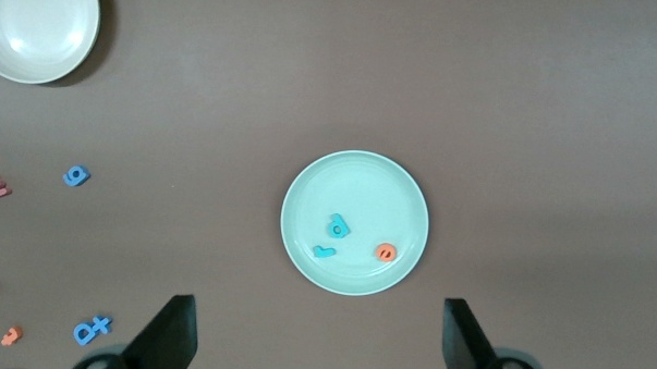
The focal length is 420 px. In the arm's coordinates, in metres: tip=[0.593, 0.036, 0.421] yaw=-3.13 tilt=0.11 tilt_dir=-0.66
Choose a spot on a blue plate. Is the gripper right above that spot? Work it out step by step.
Blue plate: pixel (360, 185)
Where the gripper would land: (366, 182)
Gap right in the picture: about -0.009 m
Gap up in the picture: about -0.004 m
Picture right, in the arm's axes = (cos(yaw), sin(yaw)) = (cos(-3.13), sin(-3.13)) = (-1.000, -0.012)
Picture up, in the arm's axes = (-sin(yaw), cos(yaw)) = (0.012, -1.000)
Move = gap right * picture right + gap up * picture up = -0.009 * (-1.000, -0.012) + (-0.004) * (0.012, -1.000) = (0.009, 0.004) m
New position = tip + move = (0.593, 0.036) + (0.009, 0.004) = (0.602, 0.040) m
Length of the move = sqrt(0.009^2 + 0.004^2) = 0.010 m
Lined up (within 0.02 m)? 0.010 < 0.02, so yes
